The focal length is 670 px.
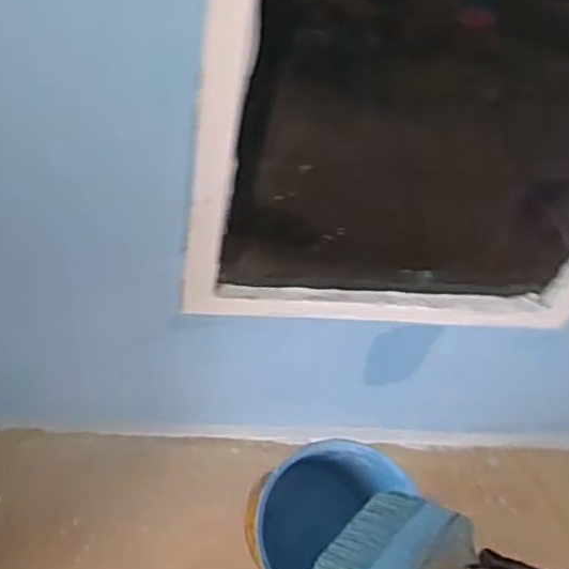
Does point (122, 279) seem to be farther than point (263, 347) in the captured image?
No

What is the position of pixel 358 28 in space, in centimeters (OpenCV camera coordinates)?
(24.2, -87.8, 232.9)

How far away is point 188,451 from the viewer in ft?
5.16

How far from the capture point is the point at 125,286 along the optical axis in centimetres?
133.1

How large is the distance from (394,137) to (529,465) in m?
1.28

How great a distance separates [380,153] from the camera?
8.403 ft

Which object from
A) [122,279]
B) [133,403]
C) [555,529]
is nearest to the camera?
[122,279]

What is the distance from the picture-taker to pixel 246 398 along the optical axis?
1578 mm

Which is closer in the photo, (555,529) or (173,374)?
(173,374)

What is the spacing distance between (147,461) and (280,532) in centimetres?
91.4

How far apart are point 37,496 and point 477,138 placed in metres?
1.82

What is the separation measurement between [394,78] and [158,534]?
169.5 cm

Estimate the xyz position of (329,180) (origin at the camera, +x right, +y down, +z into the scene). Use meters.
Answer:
(0.160, -0.407, 2.645)

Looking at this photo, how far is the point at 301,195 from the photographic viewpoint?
265.1 cm

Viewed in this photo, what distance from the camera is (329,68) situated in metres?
2.42

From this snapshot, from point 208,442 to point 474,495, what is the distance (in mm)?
618

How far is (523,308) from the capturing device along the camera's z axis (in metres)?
1.24

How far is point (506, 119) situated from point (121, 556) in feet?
6.03

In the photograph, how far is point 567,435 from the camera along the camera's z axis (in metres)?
1.71

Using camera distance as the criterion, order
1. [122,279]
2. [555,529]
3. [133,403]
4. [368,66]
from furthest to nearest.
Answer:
[368,66], [555,529], [133,403], [122,279]

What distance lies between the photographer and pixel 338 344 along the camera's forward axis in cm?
158.7

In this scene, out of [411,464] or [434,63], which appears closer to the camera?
[411,464]

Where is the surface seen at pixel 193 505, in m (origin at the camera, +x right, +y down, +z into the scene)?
(-0.213, 0.492, 1.531)
